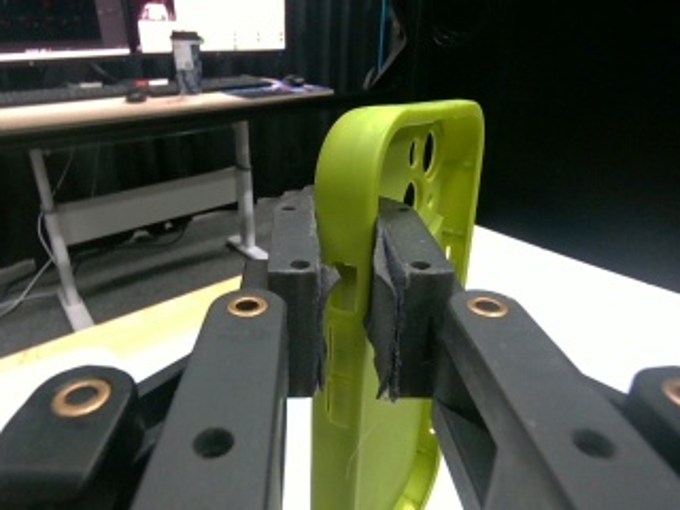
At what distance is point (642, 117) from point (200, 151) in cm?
170.3

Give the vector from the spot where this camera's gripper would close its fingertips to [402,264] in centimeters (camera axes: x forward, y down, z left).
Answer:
(-3.0, 0.0, -0.8)

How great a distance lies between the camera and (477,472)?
2.73 inches

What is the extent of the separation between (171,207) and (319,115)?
106.5 centimetres

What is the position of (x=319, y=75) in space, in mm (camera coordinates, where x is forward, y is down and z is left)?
(2391, -932, 109)

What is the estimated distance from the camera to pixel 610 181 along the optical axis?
107.9cm

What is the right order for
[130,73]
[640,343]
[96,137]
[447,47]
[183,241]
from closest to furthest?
1. [640,343]
2. [96,137]
3. [447,47]
4. [130,73]
5. [183,241]

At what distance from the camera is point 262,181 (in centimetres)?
244.8

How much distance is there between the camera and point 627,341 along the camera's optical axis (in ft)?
1.523

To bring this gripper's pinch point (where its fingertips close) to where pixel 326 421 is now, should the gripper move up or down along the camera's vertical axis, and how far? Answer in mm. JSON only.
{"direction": "down", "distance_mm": 37}

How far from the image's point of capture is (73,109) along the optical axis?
1.142m

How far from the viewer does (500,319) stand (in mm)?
74

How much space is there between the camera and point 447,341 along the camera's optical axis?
79 mm

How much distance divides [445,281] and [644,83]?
114.2 centimetres

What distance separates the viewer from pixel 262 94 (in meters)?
1.395

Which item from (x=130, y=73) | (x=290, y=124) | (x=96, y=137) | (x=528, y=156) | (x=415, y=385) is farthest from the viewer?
(x=290, y=124)

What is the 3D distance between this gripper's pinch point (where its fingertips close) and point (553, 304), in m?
0.470

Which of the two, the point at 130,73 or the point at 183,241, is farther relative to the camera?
the point at 183,241

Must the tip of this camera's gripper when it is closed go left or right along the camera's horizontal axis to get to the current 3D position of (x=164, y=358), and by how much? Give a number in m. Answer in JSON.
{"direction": "left", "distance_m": 0.164}

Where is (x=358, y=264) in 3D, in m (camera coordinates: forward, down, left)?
(0.100, 0.002, -0.004)

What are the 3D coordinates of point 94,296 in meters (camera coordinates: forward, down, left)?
(1.690, 0.158, 0.934)

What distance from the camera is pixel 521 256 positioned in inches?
24.46

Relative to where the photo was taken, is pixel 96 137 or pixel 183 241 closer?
pixel 96 137

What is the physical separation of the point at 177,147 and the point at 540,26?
1.504 metres

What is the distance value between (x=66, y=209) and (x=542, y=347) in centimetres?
179.8

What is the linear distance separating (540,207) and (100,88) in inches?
53.16

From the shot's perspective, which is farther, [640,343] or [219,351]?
[640,343]
